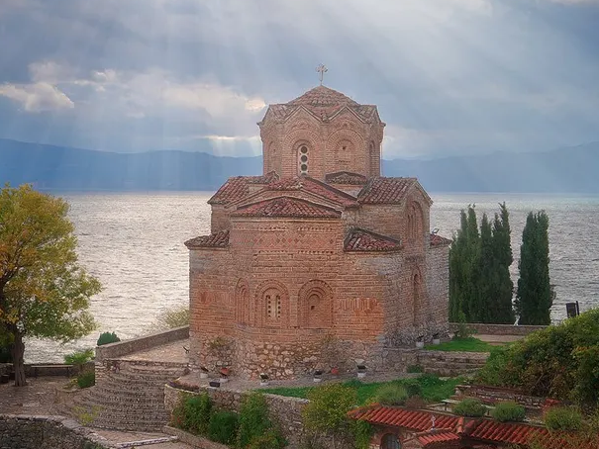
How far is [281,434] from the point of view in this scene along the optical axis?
2284 centimetres

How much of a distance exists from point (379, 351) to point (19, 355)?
41.3 ft

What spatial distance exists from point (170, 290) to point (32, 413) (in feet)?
172

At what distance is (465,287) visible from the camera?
4644 centimetres

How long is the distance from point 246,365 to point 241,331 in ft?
3.26

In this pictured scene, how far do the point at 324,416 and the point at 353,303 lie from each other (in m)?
6.29

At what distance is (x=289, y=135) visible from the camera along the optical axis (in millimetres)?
32585

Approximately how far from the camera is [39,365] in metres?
32.5

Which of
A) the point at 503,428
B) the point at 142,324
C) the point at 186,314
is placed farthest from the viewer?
the point at 142,324

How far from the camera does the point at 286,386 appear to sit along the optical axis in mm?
25982

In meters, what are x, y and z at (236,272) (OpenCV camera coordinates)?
(-1.96, 1.47, 27.73)

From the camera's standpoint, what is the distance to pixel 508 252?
47.4 metres

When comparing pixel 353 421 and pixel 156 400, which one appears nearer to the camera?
pixel 353 421

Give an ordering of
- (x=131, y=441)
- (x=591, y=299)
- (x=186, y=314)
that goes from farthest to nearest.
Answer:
(x=591, y=299) > (x=186, y=314) > (x=131, y=441)

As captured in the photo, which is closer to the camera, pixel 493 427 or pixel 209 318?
pixel 493 427

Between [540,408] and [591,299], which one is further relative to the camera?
[591,299]

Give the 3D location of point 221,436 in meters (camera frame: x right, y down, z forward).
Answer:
(-2.07, 5.50, 23.77)

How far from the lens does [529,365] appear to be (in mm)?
23073

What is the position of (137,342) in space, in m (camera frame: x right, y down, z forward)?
(-5.82, 4.25, 32.13)

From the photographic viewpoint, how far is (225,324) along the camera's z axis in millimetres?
28265

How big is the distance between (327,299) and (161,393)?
569cm

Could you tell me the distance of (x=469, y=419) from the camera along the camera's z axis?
1951cm

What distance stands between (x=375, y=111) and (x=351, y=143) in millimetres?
1867
